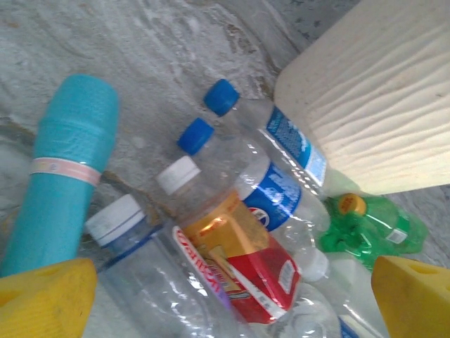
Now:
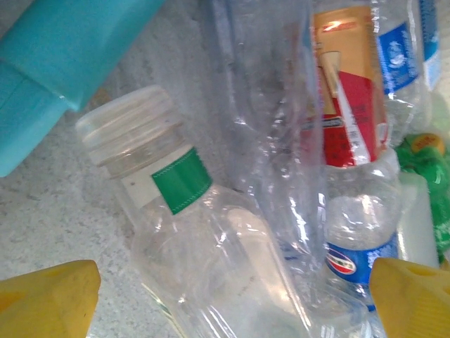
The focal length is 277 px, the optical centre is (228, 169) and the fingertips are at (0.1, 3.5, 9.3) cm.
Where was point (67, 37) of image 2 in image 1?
out of view
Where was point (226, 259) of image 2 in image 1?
out of view
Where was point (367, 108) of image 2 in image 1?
[261, 275]
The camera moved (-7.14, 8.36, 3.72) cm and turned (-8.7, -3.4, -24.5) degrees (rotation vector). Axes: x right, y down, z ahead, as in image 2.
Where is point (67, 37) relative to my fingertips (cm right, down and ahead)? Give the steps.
Match in image 1: out of view, so can't triangulate
Depth by eye ≈ 9.2 cm
Right of the camera = (x - centre x) · depth / focal length = (67 - 228) · 9.2 / 277 = -5.3 cm
Down from the camera = (y - centre y) · depth / focal length = (37 - 169) · 9.2 / 277 = -4.4 cm
Offset = (right, down, depth) - fingertips = (-5.3, -4.4, 9.2) - (0.1, 3.5, 9.3) = (-5.4, -7.9, -0.1) cm
Between the fingers? no
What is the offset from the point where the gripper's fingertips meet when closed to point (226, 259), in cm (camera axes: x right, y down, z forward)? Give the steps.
Match in image 1: out of view, so can't triangulate
Depth by eye ≈ 15.0 cm
Right of the camera = (x - centre x) · depth / focal length = (226 - 228) · 15.0 / 277 = -0.1 cm
Down from the camera = (y - centre y) · depth / focal length = (259 - 169) · 15.0 / 277 = 4.9 cm
Offset = (right, down, depth) - fingertips = (-0.1, 4.9, 15.0) - (0.1, 3.5, 9.3) = (-0.2, 1.4, 5.7) cm
Between the fingers? no
